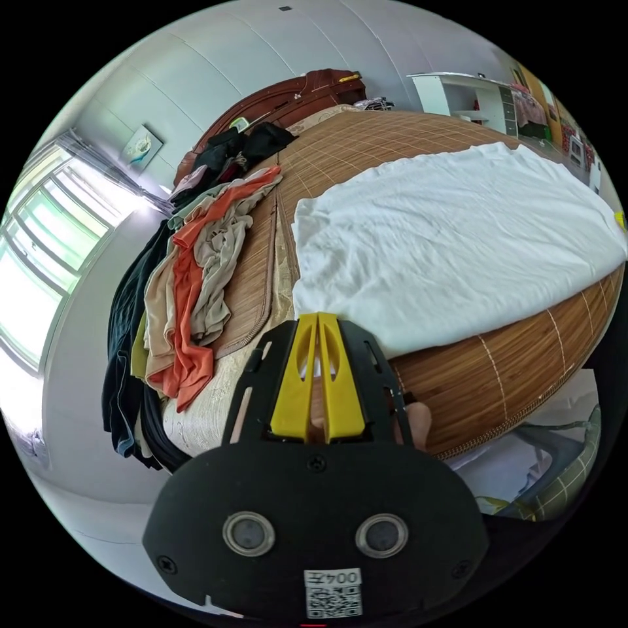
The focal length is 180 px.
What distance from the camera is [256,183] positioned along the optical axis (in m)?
0.492

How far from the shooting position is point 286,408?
6.7 cm

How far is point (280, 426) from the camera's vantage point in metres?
0.061

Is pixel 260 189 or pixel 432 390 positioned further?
pixel 260 189

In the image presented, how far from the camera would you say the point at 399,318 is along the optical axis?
13.2 cm

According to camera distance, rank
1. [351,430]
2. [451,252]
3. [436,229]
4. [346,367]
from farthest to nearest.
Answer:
[436,229], [451,252], [346,367], [351,430]

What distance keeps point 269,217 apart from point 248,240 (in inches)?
3.16

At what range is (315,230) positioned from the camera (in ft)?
0.890

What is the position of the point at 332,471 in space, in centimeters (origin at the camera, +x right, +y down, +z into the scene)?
(0.5, 4.4, 4.3)

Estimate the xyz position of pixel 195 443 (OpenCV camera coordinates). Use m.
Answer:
(-0.173, 0.175, 0.191)

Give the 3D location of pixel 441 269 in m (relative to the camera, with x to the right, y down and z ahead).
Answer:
(0.113, -0.046, 0.141)

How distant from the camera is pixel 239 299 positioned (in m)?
0.312

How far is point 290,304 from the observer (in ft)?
0.787

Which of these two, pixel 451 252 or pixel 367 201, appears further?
pixel 367 201

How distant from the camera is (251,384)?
0.075 metres

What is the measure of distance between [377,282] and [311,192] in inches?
13.62

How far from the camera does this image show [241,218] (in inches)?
18.61

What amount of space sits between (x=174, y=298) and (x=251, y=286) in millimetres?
186

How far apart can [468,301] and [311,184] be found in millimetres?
462

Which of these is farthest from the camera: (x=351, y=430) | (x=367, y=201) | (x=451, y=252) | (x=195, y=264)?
(x=195, y=264)

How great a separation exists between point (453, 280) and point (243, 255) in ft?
1.310

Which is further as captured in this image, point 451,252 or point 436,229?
point 436,229

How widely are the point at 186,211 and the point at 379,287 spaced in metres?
0.525
